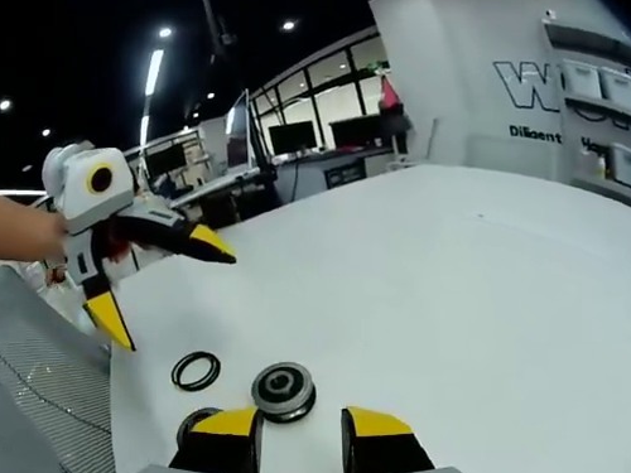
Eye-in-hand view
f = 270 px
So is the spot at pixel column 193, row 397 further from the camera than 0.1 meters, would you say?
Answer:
Yes.
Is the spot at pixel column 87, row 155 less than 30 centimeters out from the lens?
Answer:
Yes.
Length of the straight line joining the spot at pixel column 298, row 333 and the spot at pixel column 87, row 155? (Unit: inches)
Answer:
~9.6 inches
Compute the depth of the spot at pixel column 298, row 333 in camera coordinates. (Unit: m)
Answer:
The depth is 0.224 meters.
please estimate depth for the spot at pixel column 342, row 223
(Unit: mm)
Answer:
The spot at pixel column 342, row 223 sits about 466 millimeters away.
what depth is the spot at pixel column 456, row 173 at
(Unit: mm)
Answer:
749 millimeters or so.
